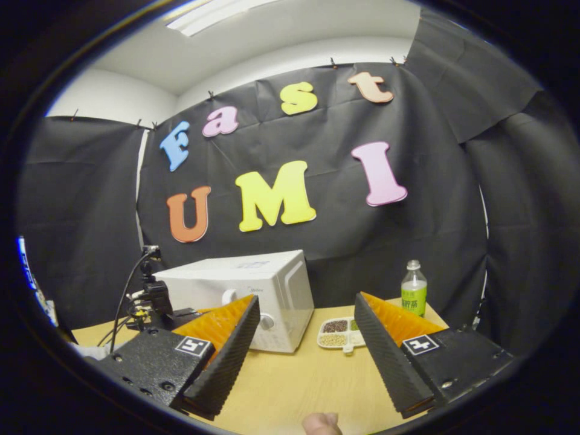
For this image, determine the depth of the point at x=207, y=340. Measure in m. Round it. About 0.08 m.
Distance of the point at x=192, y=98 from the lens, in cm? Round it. About 161 cm.
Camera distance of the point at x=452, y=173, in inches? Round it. About 21 in.
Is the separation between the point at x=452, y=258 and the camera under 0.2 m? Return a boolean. False
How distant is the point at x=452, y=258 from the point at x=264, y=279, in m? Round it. About 0.70 m.
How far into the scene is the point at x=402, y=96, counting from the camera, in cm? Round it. About 63 cm.
